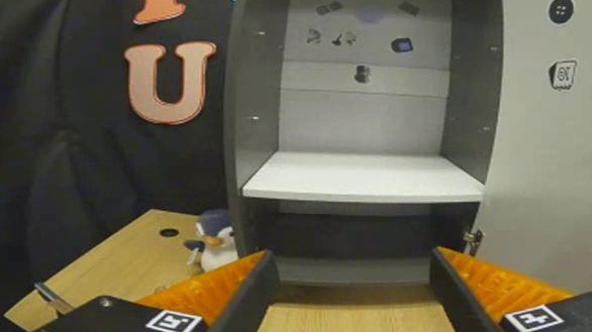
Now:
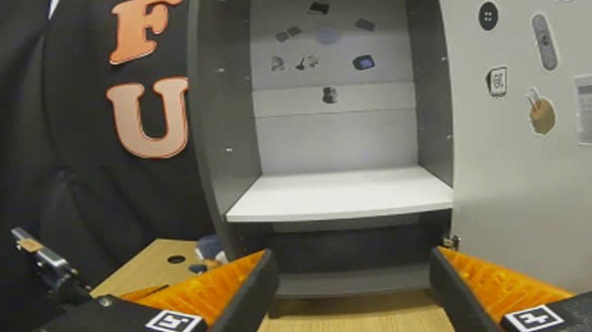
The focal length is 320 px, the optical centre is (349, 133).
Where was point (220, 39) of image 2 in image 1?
[265, 5]
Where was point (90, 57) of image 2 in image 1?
[114, 15]
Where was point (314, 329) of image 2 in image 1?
[314, 318]
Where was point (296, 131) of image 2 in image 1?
[321, 107]
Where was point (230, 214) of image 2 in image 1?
[247, 187]
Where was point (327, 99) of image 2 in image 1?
[359, 78]
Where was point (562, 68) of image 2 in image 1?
out of view
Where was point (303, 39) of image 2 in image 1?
[344, 15]
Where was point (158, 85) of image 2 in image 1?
[180, 48]
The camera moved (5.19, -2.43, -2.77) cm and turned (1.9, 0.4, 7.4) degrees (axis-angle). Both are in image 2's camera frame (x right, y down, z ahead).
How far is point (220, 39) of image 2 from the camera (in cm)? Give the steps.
In image 1: (265, 5)
Lens distortion: too large to triangulate
Depth ≈ 48.8 cm
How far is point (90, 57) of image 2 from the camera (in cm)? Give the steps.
In image 1: (114, 15)
Lens distortion: too large to triangulate
Depth ≈ 73.5 cm
